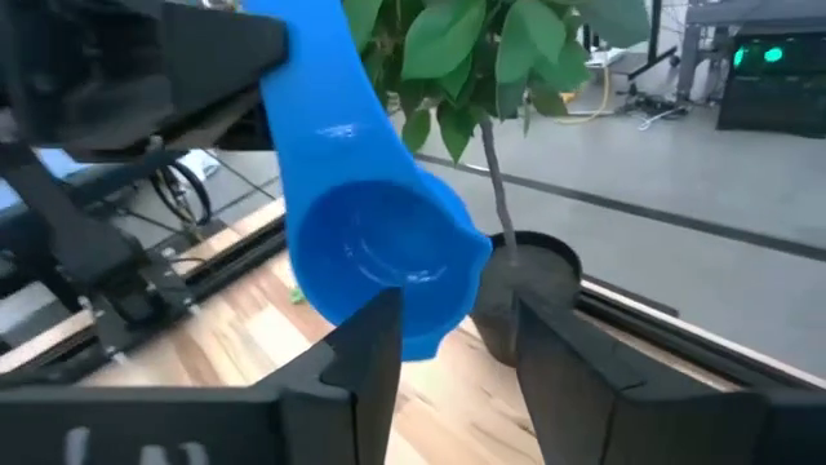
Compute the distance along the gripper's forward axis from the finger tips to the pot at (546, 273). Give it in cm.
26.0 cm or so.

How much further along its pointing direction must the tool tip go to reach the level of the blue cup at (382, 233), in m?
Roughly 0.054 m ahead of the tips.

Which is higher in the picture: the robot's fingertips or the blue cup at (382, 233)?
The blue cup at (382, 233) is higher in the picture.

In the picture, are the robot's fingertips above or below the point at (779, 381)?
The robot's fingertips appear above the point at (779, 381) in the picture.

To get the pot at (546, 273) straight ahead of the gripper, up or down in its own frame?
It's down in the gripper's frame.

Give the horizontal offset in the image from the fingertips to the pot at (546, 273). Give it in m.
My estimate is 0.112 m to the right.

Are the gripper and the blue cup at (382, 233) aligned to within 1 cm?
nope

